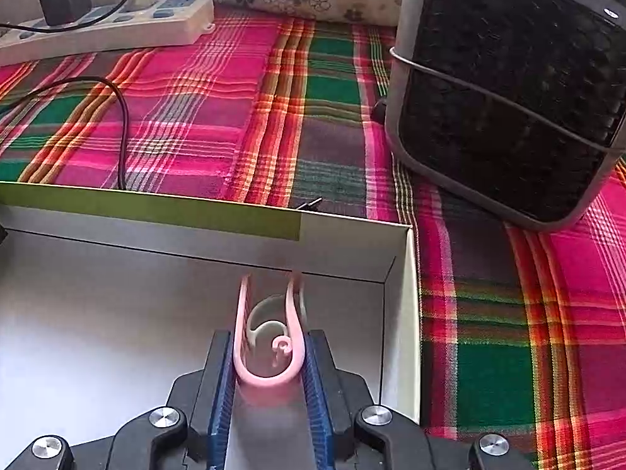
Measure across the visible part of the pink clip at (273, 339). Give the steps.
True size ≈ 2.1 cm
Opposite edges: (233, 341), (303, 338)
Size in pixels = √((303 − 233)² + (341 − 338)²) = 70 px
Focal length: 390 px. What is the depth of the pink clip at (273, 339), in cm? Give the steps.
Depth = focal length × true size / size in pixels = 390 × 2.1 / 70 = 11.7 cm
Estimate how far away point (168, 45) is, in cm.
29.8
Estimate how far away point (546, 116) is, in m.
0.12
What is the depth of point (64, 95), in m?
0.26
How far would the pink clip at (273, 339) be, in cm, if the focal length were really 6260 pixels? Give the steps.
Depth = focal length × true size / size in pixels = 6260 × 2.1 / 70 = 187.8 cm
